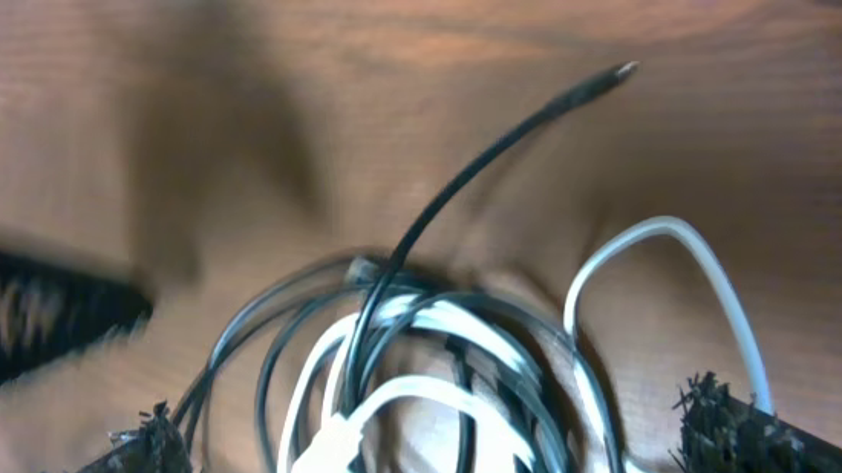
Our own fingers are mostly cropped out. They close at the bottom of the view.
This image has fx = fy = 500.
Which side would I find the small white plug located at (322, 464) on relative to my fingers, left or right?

left

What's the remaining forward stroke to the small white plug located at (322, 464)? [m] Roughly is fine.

0.07 m

